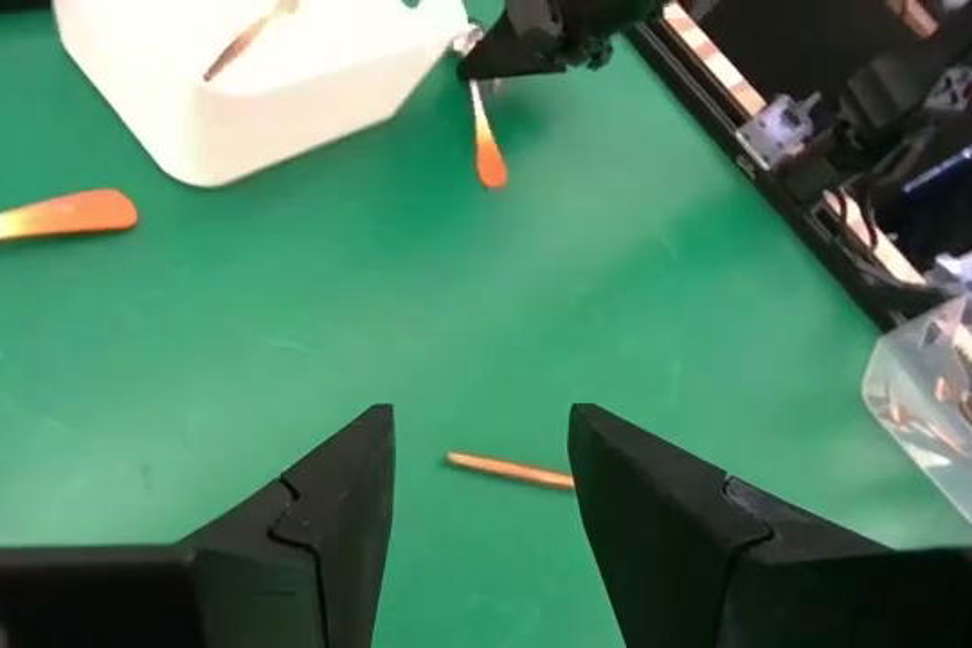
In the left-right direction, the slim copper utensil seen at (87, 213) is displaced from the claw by 17.4 cm left.
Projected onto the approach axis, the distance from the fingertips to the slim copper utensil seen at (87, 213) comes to 18.0 cm.
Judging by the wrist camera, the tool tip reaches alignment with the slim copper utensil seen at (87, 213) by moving up.
